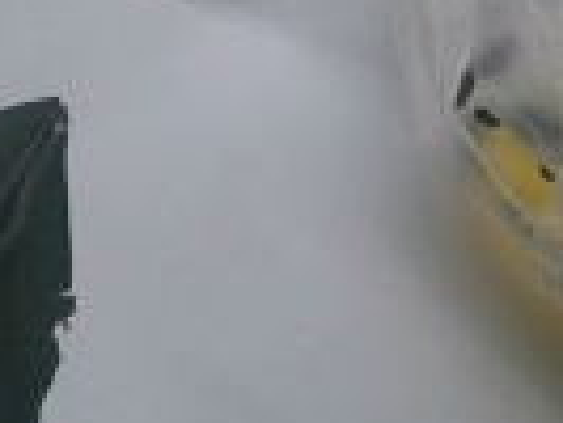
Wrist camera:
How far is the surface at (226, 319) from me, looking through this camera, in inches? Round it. Approximately 8 in.
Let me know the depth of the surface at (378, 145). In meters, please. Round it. Approximately 0.22 m.
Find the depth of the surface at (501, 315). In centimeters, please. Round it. Approximately 20 cm.
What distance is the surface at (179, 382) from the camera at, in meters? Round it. Approximately 0.20 m.
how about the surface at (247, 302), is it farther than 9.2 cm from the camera Yes.
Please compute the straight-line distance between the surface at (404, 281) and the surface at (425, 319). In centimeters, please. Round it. Approximately 1 cm.
